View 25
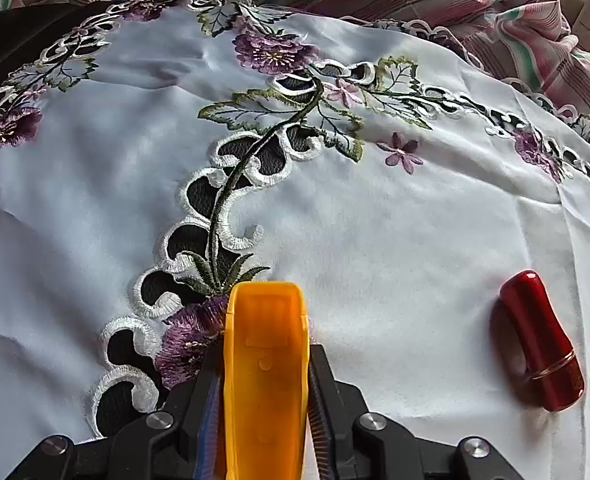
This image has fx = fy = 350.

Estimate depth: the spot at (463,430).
12.0 centimetres.
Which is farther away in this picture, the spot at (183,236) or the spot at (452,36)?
The spot at (452,36).
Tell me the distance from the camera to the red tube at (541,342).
13.2 centimetres.
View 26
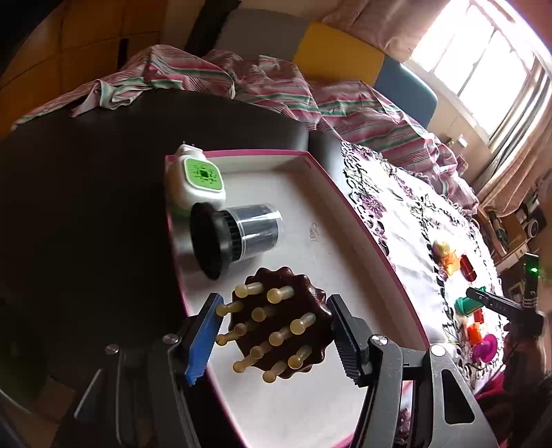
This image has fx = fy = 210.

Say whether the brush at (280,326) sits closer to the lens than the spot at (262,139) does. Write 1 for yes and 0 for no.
1
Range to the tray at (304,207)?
24.7 centimetres.
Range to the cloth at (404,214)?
34.7 centimetres.
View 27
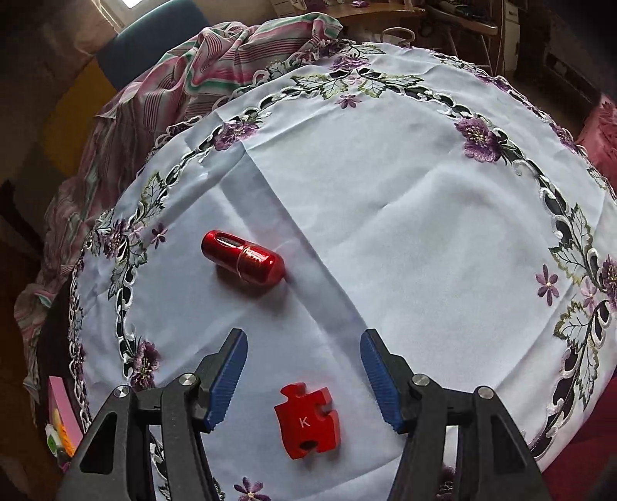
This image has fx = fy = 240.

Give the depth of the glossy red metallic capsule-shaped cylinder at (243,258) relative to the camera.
15.5 centimetres.
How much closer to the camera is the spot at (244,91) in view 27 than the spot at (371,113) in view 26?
28.3 centimetres.
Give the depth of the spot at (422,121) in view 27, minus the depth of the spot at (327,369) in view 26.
3.2 centimetres.
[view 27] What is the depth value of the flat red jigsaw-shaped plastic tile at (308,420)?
11.3 centimetres.
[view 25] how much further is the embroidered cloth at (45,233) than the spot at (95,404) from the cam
2.8 centimetres.
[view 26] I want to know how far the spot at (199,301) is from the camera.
15.2 centimetres.
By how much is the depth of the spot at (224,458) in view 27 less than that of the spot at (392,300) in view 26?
6.4 centimetres.
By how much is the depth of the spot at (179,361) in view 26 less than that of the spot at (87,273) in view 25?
5.8 centimetres.
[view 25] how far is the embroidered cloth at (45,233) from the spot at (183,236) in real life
6.5 centimetres.
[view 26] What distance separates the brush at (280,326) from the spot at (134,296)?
12.4 centimetres.
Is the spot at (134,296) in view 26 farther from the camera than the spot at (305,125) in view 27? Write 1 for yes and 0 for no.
0
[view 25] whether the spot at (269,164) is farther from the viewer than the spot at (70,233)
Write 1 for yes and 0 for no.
1
